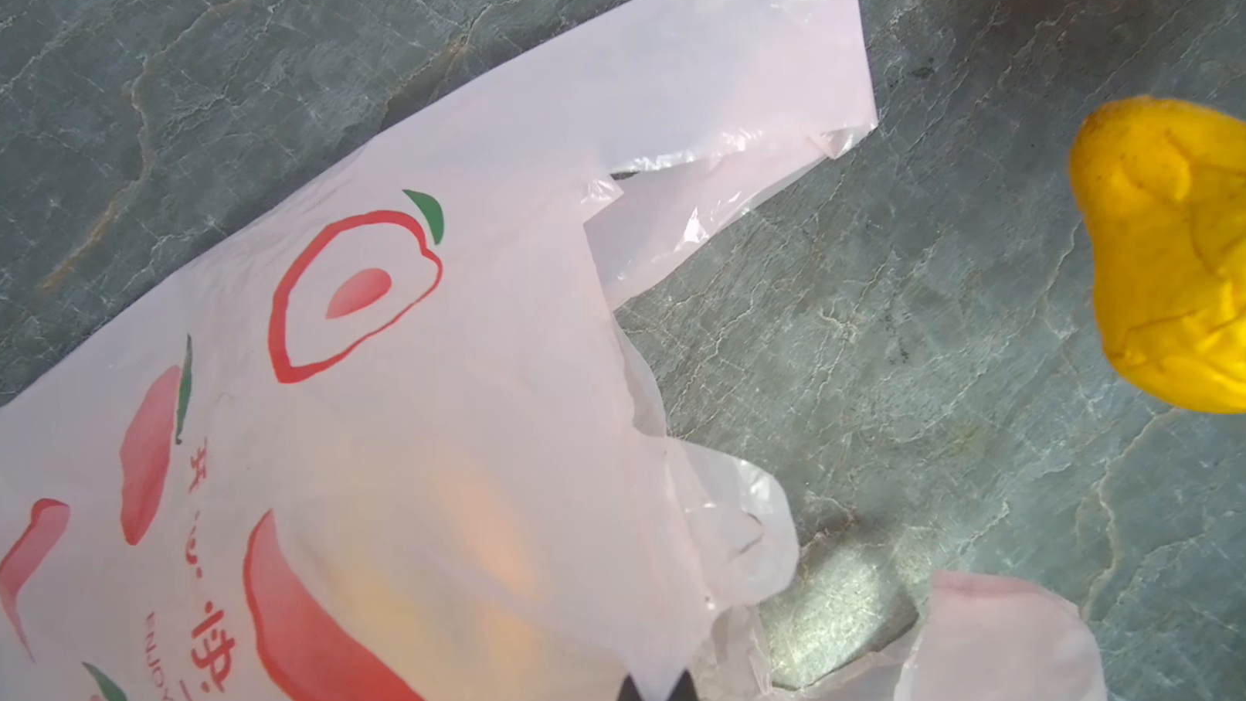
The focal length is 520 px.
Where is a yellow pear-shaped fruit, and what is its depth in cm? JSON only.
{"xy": [1231, 213], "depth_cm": 13.2}
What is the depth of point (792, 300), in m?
0.272
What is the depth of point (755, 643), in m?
0.242
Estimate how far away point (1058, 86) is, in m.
0.282
